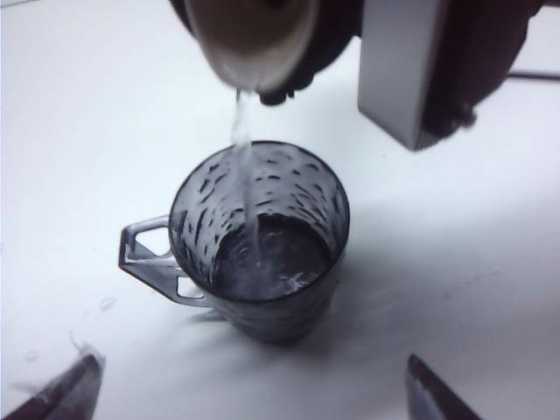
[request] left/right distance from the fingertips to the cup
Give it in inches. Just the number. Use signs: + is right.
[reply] 0.6
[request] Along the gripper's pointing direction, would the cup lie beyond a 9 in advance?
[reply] No.
